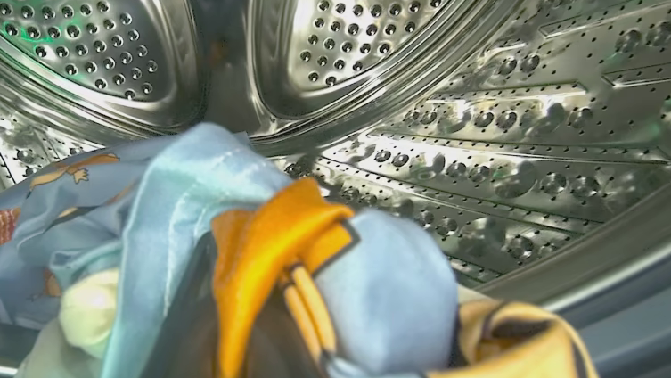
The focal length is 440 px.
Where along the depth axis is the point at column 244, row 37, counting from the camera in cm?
34.3 centimeters

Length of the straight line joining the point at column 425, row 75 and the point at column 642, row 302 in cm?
29.0 centimeters

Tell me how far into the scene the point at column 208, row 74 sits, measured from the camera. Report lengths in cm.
37.0 centimeters

